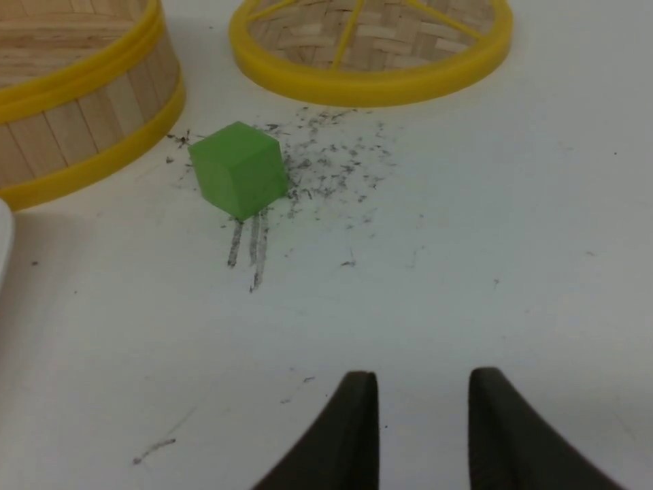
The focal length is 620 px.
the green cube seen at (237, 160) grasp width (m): 0.050
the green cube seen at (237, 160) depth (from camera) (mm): 318
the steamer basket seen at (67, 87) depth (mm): 328
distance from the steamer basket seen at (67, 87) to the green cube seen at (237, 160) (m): 0.101
